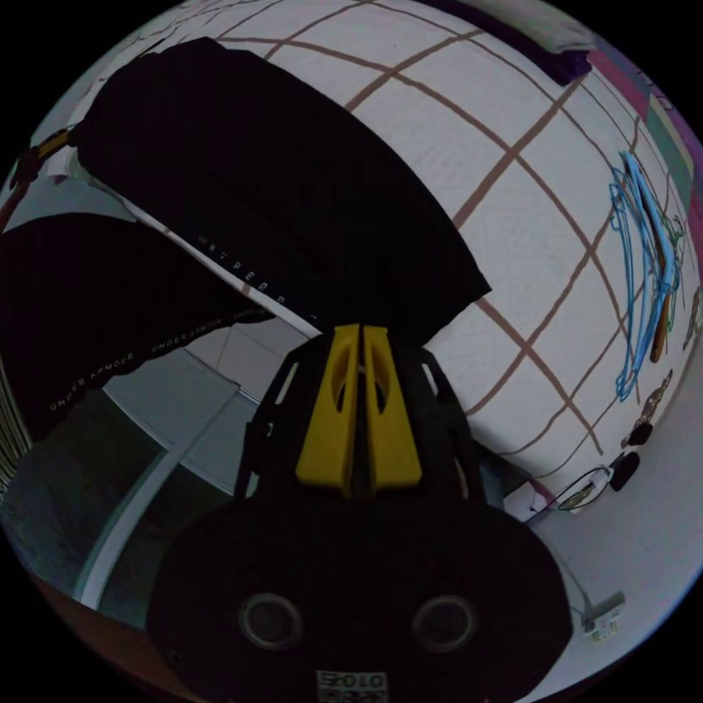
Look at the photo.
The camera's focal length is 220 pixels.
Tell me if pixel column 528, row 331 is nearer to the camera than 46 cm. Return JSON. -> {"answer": true}
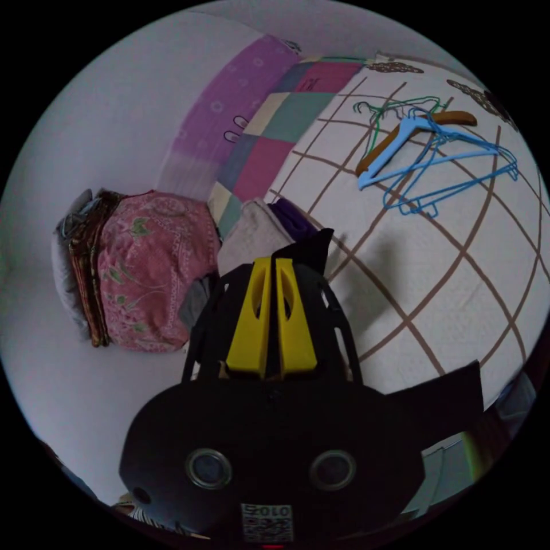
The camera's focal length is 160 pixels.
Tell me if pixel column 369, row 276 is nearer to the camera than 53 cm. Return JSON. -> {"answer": true}
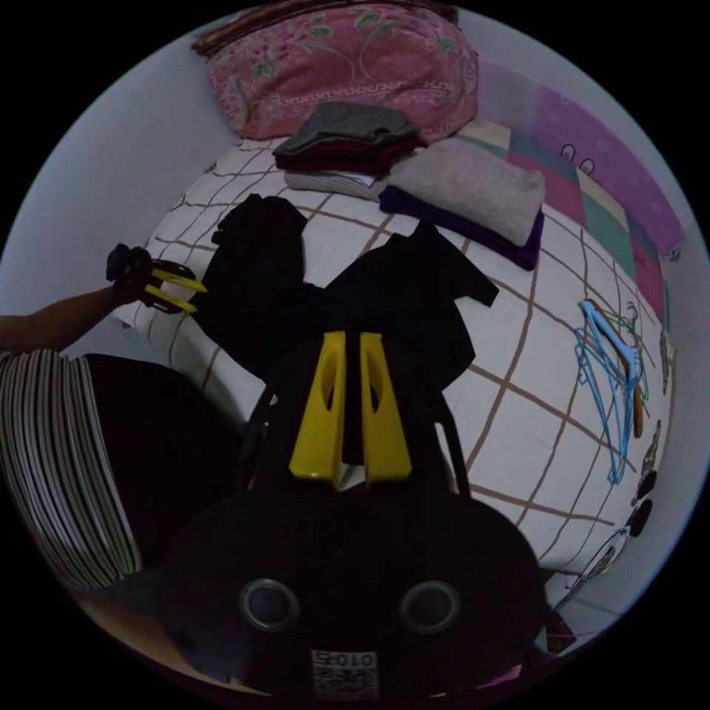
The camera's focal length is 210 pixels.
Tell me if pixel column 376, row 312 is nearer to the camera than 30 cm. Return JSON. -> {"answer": false}
